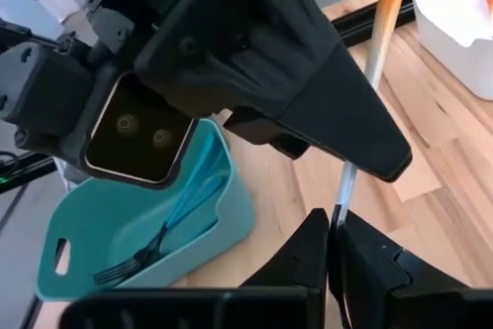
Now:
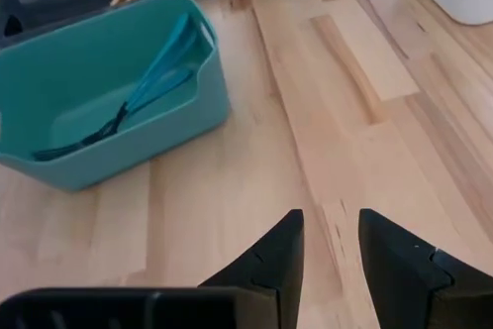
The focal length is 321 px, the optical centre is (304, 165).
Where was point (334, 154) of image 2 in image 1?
hidden
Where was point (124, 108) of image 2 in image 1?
[165, 226]
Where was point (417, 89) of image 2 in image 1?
[438, 185]
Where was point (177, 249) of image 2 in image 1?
out of view
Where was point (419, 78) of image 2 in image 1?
[440, 171]
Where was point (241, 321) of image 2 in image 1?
on the gripper
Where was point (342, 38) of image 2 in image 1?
hidden
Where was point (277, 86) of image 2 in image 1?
[299, 189]
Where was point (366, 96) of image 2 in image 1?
[386, 196]
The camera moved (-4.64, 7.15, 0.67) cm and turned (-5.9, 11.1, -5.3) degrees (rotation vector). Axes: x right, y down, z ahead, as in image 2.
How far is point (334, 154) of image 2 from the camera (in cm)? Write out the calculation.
Same point in image 1: hidden, so can't triangulate
Depth ≈ 28.7 cm
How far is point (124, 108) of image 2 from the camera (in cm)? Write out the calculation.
Same point in image 1: (165, 226)
Lens distortion: small
Without the rotation = (165, 226) rotated by (5.9, -11.1, 5.3) degrees = (82, 180)
Parallax in y = 180 - 108 = 72 px
Pixels from centre = 180 - 165 = 15 px
Depth = (focal length · move down - pixels from centre · move ahead) / parallax = (321 · 7.15 - 15 · 0.67) / 72 = (2295.15 - 10.05) / 72 = 2285.1 / 72 = 31.7 cm
